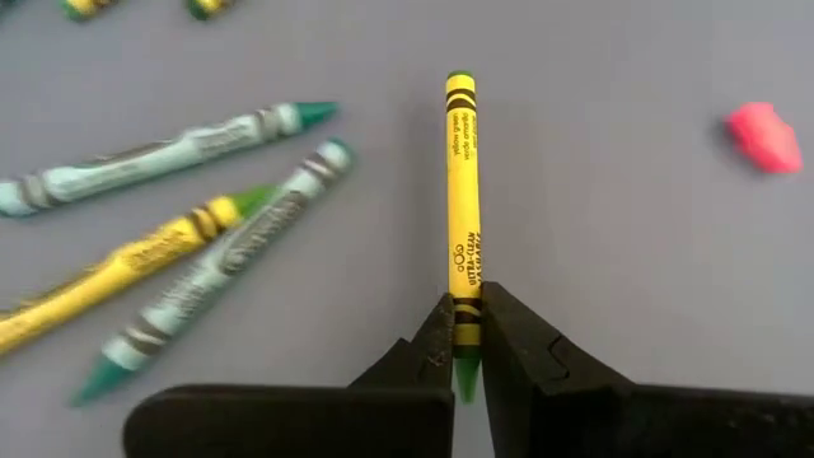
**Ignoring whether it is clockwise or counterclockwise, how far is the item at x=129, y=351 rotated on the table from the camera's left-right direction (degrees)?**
49°

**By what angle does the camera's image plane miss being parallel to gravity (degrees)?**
72°

